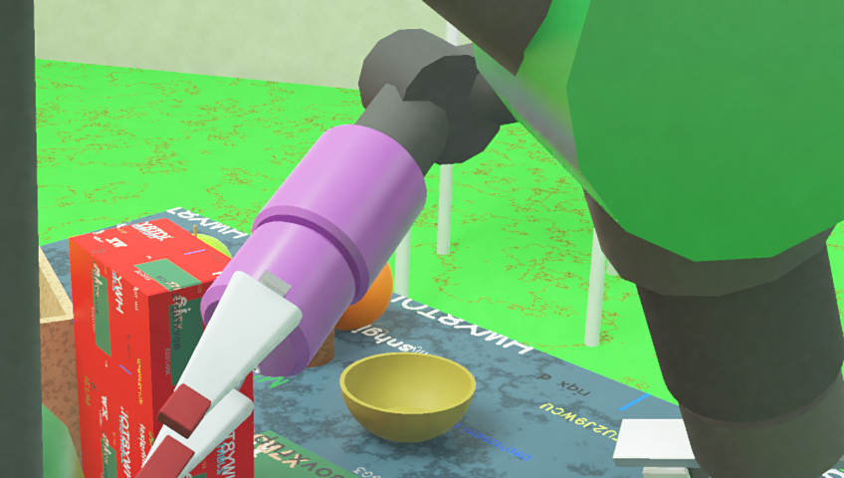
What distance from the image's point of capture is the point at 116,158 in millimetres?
3621

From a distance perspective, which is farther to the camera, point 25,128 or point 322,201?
point 322,201

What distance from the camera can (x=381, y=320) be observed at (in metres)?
1.107

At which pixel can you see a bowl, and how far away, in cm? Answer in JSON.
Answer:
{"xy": [407, 392], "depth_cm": 96.6}

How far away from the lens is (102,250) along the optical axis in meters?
0.764

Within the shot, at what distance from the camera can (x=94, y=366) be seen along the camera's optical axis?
2.586 ft

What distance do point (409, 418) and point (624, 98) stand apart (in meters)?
0.556

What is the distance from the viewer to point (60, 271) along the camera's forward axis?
1180mm

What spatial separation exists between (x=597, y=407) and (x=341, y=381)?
7.44 inches

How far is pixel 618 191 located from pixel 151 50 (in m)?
4.294

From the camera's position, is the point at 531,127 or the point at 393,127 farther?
the point at 393,127

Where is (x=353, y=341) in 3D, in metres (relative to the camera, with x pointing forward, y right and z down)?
(1.068, -0.053, 0.080)

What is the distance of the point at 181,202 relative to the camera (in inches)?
130.54

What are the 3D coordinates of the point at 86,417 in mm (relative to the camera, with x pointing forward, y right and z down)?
(814, -200, 106)

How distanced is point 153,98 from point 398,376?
3374 millimetres

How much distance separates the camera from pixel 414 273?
9.658 feet

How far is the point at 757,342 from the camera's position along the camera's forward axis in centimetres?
44.0

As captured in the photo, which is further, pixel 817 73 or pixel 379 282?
pixel 379 282
